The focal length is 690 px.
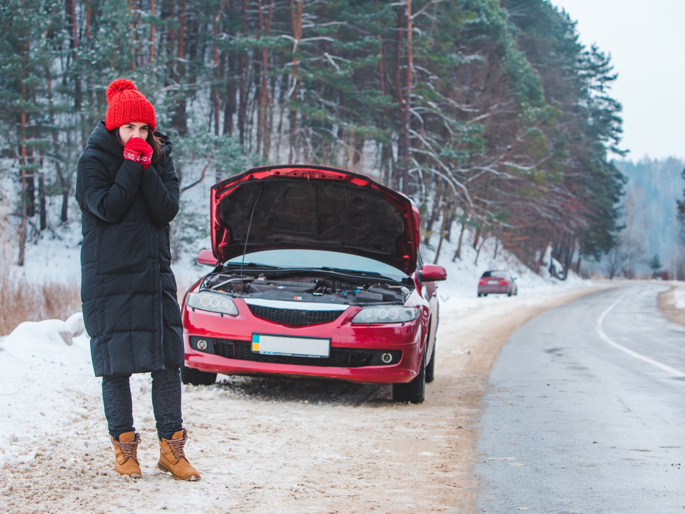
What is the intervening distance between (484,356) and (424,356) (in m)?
4.34

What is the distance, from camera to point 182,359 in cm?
327

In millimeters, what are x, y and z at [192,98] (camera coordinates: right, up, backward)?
(-7565, 8028, -35100)

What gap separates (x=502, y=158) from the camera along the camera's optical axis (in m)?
30.5

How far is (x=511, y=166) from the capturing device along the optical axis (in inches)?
1291

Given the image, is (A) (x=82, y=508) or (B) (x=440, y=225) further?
(B) (x=440, y=225)

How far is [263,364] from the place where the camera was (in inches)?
213

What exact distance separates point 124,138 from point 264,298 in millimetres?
2602

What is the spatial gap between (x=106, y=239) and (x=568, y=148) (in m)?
50.1

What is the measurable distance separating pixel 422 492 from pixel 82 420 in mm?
2247

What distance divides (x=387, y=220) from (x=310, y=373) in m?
1.69

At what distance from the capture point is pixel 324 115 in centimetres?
2835

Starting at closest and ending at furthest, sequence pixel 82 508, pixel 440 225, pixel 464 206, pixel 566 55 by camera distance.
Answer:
pixel 82 508 < pixel 464 206 < pixel 440 225 < pixel 566 55

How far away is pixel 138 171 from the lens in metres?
3.05

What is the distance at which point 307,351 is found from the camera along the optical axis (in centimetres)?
535

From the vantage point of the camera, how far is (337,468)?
3.72 metres

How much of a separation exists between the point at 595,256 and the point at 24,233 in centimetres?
5516

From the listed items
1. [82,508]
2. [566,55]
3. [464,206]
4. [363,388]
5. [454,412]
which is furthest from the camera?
[566,55]

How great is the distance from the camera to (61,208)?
1350 inches

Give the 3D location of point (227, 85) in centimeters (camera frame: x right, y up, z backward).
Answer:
(-616, 922, -3729)

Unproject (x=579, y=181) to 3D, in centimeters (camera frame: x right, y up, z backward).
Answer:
(1907, 608, -5521)

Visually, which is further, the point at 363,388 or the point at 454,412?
the point at 363,388

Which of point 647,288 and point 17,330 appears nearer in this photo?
point 17,330
